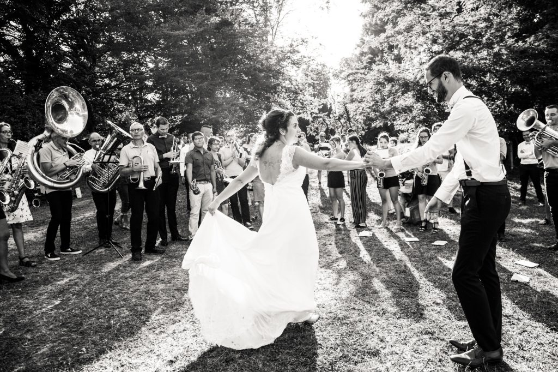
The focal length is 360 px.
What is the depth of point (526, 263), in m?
5.55
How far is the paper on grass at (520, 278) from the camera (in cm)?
491.4
